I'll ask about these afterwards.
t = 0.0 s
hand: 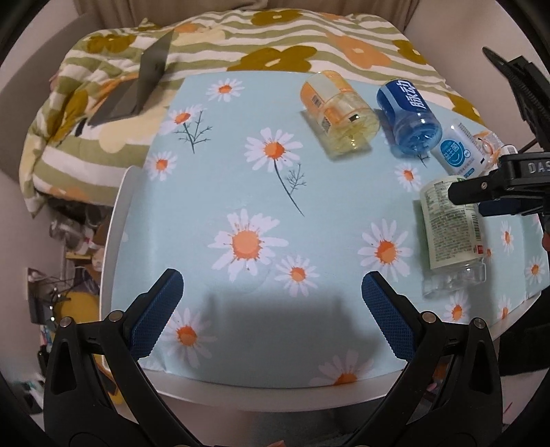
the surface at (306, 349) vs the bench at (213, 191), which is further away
the bench at (213, 191)
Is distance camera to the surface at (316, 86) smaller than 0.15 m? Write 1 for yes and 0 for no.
0
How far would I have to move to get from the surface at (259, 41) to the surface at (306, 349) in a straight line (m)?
0.943 m
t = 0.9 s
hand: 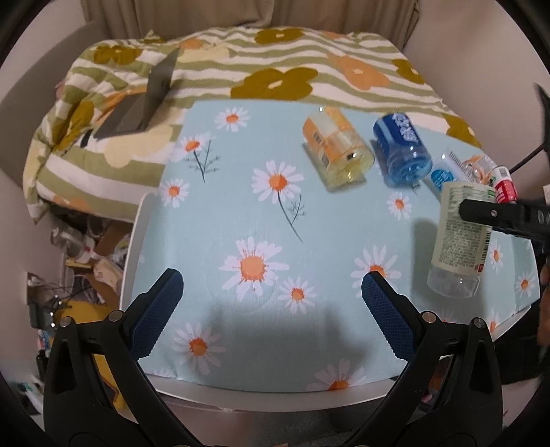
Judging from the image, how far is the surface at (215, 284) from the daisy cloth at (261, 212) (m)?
0.091 m
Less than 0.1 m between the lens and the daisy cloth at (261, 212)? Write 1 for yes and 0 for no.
0
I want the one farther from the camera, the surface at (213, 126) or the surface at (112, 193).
the surface at (112, 193)
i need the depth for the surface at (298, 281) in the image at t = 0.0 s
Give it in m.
0.172 m
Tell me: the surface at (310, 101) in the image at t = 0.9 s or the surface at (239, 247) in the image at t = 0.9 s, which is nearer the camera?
the surface at (239, 247) in the image at t = 0.9 s
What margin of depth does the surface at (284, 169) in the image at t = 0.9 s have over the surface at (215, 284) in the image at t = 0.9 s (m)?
0.061 m
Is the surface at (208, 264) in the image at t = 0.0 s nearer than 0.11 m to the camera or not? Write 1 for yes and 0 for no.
0
